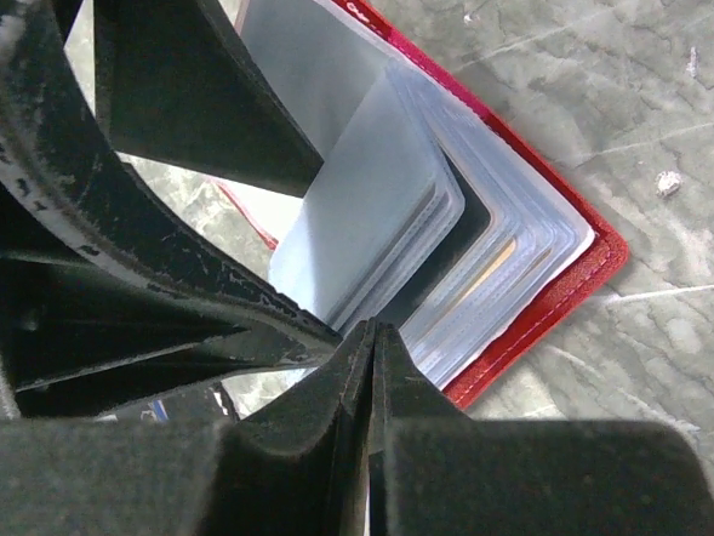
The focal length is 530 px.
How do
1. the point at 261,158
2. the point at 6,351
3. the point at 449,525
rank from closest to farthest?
the point at 449,525 < the point at 6,351 < the point at 261,158

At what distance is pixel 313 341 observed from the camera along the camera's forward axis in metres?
0.14

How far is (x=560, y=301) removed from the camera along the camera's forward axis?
0.476ft

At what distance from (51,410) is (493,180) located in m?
0.12

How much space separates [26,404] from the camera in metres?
0.12

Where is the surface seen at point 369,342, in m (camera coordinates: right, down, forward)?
(0.003, 0.017, 0.122)

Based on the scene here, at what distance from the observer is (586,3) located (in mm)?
133

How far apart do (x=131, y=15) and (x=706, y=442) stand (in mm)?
187

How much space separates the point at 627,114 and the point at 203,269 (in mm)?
112

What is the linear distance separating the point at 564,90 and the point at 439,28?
45mm

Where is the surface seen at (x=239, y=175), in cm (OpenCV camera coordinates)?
(-4.0, -3.2, 18.3)

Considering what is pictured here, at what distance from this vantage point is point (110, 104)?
15.5 cm

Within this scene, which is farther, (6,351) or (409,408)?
(6,351)

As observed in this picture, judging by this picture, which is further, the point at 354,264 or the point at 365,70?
the point at 365,70

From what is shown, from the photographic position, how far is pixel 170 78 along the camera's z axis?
0.496 ft

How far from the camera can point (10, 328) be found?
104mm

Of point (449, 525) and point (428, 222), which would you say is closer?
point (449, 525)

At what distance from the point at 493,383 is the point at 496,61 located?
0.10 metres

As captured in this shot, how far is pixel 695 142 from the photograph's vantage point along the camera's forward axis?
4.85 inches

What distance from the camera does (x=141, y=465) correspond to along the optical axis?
32 millimetres

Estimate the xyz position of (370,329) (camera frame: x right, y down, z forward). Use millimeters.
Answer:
(4, 15, 133)

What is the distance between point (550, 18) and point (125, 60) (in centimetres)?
11.6

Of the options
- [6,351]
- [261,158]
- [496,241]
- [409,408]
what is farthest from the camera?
[261,158]
